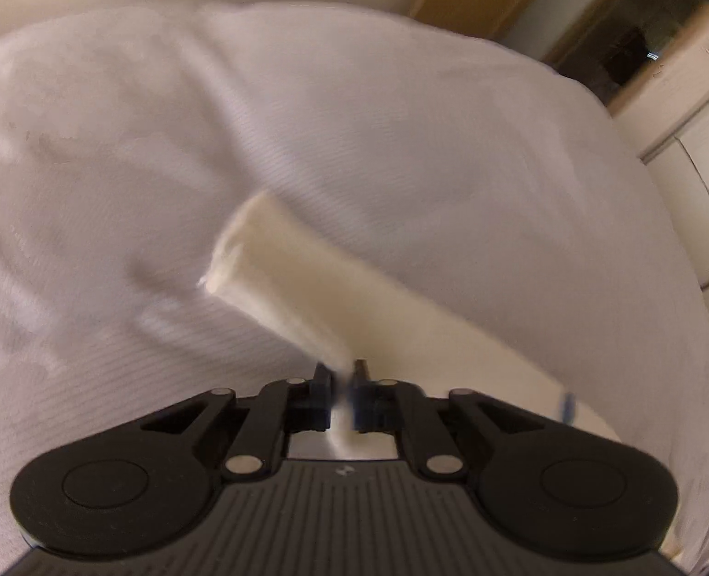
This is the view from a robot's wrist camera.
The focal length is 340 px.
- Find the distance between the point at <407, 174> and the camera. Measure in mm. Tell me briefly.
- From the lens, the point at <407, 174> is about 227 millimetres away.
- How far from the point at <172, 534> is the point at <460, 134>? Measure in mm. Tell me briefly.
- The point at <460, 134> and the point at <172, 534> sit about 327 millimetres from each other.
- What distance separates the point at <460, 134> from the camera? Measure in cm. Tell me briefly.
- The camera is separated from the point at <460, 134> by 28.1 centimetres.
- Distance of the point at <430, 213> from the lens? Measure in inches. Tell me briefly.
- The range from the camera to the point at <430, 213> is 8.7 inches.
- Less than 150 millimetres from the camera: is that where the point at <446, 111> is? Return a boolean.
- false
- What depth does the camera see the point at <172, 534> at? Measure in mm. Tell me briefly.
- From where the picture was taken, the point at <172, 534> is about 38 millimetres away.
